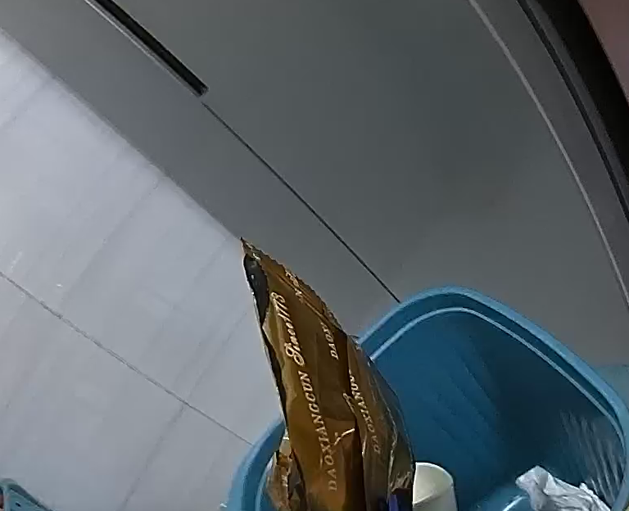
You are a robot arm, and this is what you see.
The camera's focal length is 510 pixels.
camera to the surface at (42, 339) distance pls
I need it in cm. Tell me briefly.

Approximately 104.8 cm.

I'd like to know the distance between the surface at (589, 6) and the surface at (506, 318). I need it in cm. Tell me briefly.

roughly 37.1 cm

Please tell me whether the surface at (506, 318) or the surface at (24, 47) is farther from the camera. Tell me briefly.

The surface at (24, 47), I'd say.

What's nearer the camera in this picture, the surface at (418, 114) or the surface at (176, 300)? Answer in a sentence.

It's the surface at (418, 114).

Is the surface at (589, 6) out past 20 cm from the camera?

yes

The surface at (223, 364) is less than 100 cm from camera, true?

no

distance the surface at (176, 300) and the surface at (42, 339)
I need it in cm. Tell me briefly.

~34.9 cm

